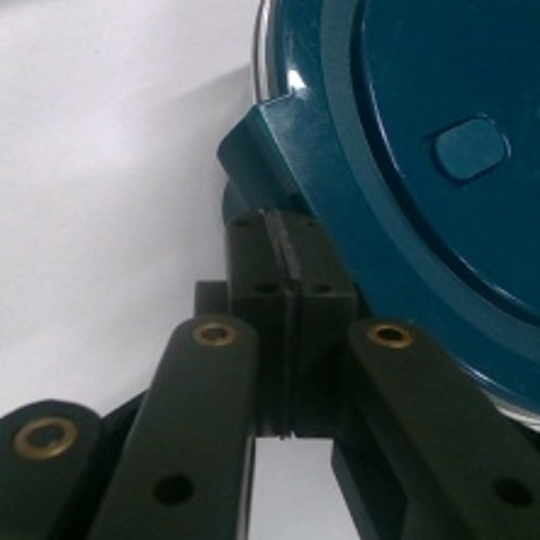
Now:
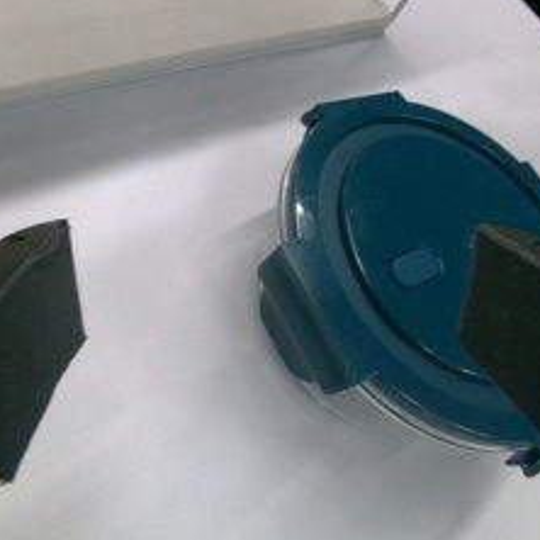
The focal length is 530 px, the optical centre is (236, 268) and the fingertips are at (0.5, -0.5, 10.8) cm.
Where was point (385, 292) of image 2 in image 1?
[423, 188]
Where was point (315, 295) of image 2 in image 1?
[309, 190]
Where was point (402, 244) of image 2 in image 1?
[451, 112]
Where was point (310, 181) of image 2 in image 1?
[307, 1]
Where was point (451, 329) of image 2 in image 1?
[521, 250]
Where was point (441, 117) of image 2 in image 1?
out of view
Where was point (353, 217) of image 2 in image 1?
[377, 66]
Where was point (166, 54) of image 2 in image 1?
out of view
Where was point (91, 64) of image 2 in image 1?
out of view
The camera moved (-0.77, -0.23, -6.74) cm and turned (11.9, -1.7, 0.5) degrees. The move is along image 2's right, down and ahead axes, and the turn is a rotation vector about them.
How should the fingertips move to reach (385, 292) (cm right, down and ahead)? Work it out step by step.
In image 1: (423, 188)
Lens distortion: small
With the camera's turn undone = (423, 188) rotated by (-11.9, 1.7, -0.5) degrees = (439, 297)
Disparity in x = 439 - 385 = 54 px
Pixels from centre = 439 - 236 = 203 px
Depth = (focal length * move right - pixels from centre * move ahead) / disparity = (530 * (-0.77) - 203 * (-6.74)) / 54 = (-408.1 - (-1368.22)) / 54 = 960.12 / 54 = 17.8 cm
Right of the camera = (x - centre x) * depth / focal length = (385 - 236) * 17.8 / 530 = 5.0 cm
Down from the camera = (y - centre y) * depth / focal length = (292 - 268) * 17.8 / 530 = 0.8 cm
Offset = (right, down, depth) - fingertips = (5.0, 0.8, 17.8) - (0.5, -0.5, 10.8) = (4.5, 1.3, 7.0) cm
Between the fingers? no
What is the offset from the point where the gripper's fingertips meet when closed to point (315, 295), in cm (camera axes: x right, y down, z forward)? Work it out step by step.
In image 1: (309, 190)
Lens distortion: small, but the parallax is too slight for a reliable depth
Depth: about 16.7 cm
Right of the camera = (x - centre x) * depth / focal length = (315 - 236) * 16.7 / 530 = 2.5 cm
Down from the camera = (y - centre y) * depth / focal length = (295 - 268) * 16.7 / 530 = 0.9 cm
Offset = (right, down, depth) - fingertips = (2.5, 0.9, 16.7) - (0.5, -0.5, 10.8) = (2.0, 1.4, 5.9) cm
Between the fingers? no
